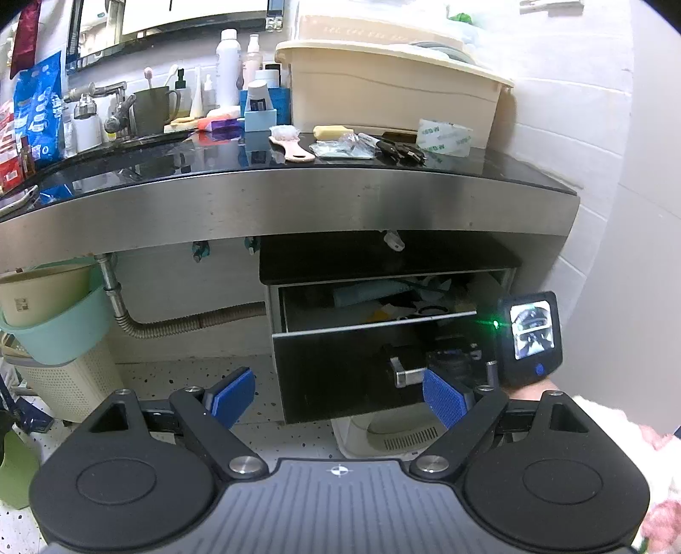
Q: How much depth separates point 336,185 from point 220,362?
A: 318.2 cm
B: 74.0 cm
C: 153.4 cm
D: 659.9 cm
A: B
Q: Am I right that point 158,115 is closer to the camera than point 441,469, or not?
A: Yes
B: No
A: B
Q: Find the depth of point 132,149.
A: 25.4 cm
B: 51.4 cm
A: B
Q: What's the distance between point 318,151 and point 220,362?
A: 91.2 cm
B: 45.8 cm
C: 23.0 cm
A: A
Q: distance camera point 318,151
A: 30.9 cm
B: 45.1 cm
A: A
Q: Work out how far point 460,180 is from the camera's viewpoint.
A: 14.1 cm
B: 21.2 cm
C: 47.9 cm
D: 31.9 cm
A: D
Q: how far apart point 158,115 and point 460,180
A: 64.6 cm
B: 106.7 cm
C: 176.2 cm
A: A
